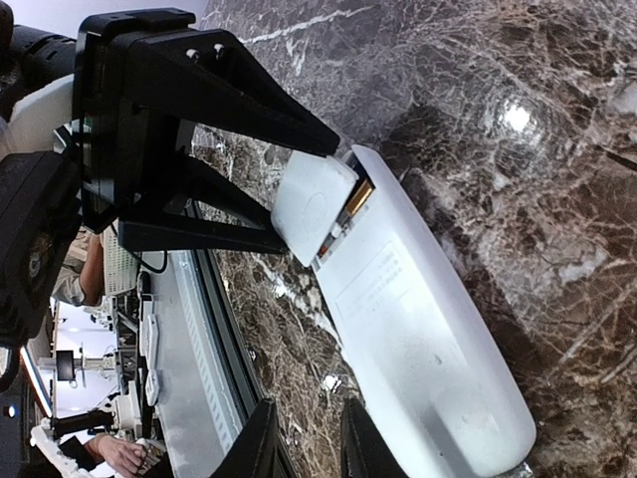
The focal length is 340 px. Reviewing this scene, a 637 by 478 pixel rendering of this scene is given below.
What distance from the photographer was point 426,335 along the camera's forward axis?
0.097m

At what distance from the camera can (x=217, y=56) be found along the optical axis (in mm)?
121

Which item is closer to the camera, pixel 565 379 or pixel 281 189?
pixel 565 379

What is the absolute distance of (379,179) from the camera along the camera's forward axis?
4.80 inches

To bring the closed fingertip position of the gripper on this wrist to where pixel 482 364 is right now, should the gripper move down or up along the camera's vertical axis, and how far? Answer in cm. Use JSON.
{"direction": "up", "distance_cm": 1.8}

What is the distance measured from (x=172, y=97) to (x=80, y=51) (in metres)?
0.042

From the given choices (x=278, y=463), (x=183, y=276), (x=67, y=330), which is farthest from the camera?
(x=67, y=330)

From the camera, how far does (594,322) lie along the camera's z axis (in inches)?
2.67

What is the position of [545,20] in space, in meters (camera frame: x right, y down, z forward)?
(0.078, -0.072, 0.077)

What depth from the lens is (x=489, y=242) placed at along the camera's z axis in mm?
99

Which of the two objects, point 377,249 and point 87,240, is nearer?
point 377,249

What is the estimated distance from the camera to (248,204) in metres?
0.165

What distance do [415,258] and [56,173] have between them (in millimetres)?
111

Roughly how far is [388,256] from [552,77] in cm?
8.2

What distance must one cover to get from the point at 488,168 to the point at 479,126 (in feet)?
0.051

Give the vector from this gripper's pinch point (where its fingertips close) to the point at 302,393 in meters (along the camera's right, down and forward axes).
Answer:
(-0.004, 0.037, 0.091)

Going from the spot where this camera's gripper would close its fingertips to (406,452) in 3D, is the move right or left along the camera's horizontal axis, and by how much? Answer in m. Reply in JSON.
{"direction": "right", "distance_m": 0.032}

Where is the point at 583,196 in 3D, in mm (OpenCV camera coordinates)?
(76, -12, 73)

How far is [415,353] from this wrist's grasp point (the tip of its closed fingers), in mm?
37

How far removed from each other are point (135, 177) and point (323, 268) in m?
0.091

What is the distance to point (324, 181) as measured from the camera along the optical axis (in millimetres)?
129

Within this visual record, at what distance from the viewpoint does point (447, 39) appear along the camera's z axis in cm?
11.2

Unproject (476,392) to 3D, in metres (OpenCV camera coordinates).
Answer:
(0.046, 0.042, 0.080)

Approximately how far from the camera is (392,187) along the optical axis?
0.120 m

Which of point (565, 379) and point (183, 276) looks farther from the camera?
point (183, 276)

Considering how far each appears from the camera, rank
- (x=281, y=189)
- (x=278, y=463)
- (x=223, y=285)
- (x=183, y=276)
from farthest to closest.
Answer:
1. (x=183, y=276)
2. (x=223, y=285)
3. (x=278, y=463)
4. (x=281, y=189)

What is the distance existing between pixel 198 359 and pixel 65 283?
1.132 m
